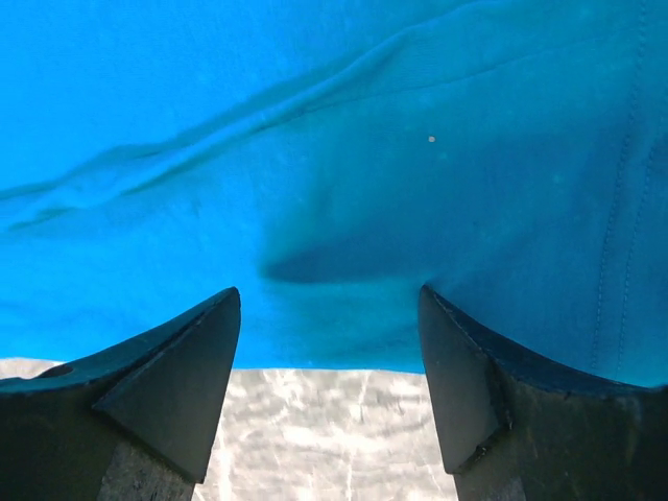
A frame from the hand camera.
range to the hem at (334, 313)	16.1 centimeters
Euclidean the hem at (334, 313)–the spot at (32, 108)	13.6 centimeters
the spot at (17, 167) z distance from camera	16.3 centimeters
